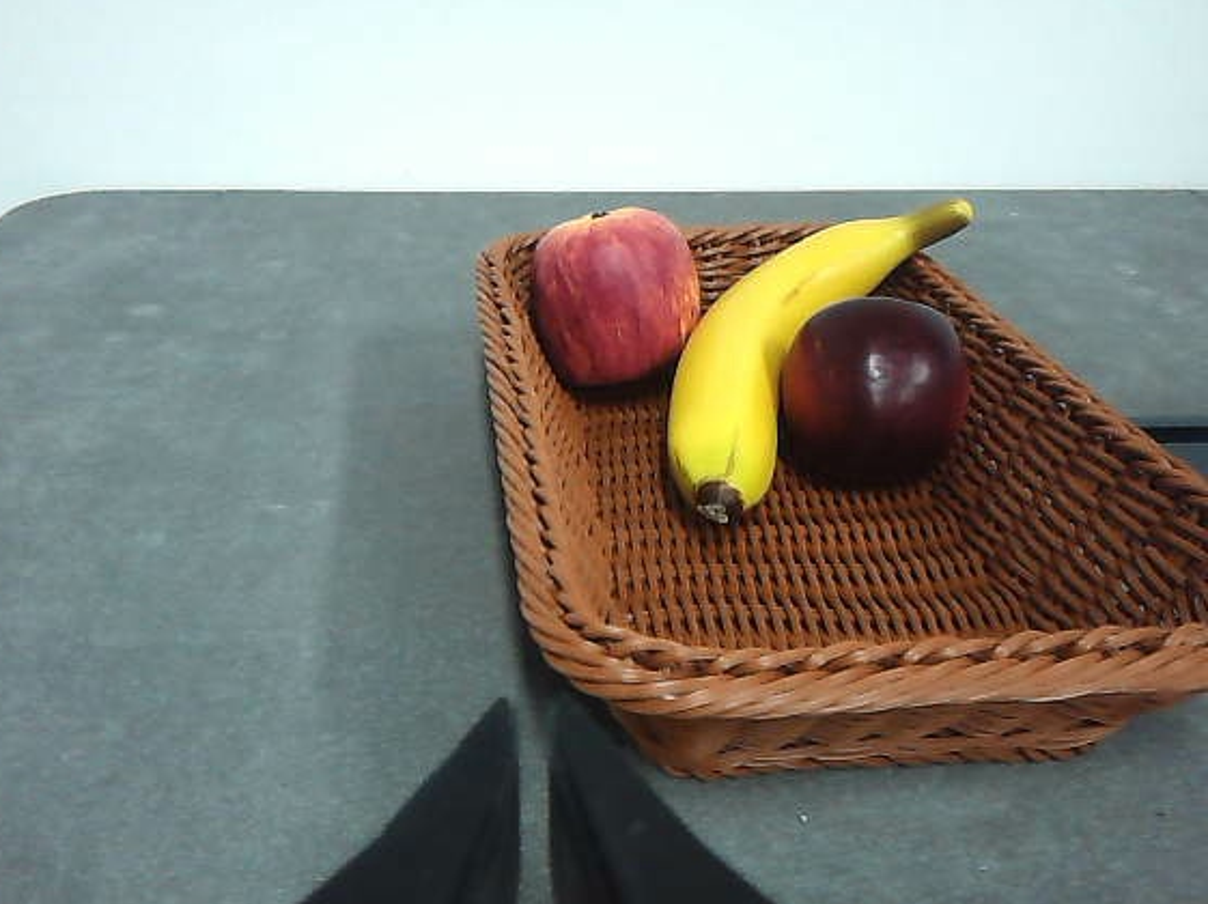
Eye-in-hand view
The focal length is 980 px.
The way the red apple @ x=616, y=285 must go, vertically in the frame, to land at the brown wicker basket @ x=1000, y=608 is down.
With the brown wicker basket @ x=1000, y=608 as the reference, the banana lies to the left in the picture.
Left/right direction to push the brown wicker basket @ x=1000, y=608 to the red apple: left.
